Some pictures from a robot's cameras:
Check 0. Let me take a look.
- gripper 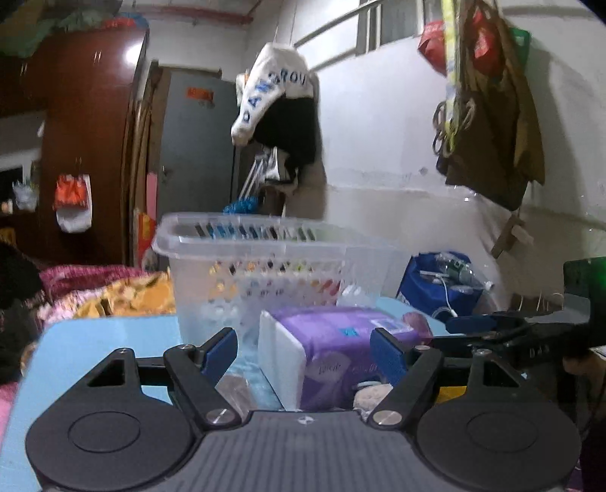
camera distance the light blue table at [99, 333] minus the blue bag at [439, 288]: -455 millimetres
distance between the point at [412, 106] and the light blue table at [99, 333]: 1118 millimetres
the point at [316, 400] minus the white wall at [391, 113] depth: -764 millimetres
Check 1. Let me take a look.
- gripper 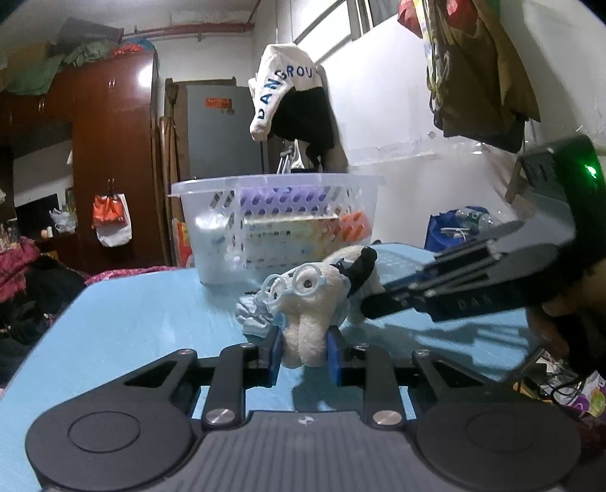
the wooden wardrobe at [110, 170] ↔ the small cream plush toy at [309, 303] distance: 2498 millimetres
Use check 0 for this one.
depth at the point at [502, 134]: 465 millimetres
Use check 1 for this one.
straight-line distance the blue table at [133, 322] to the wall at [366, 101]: 1289 millimetres
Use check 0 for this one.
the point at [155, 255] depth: 2310 millimetres
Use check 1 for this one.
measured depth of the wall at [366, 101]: 1113 millimetres
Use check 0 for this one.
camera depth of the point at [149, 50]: 1866 millimetres
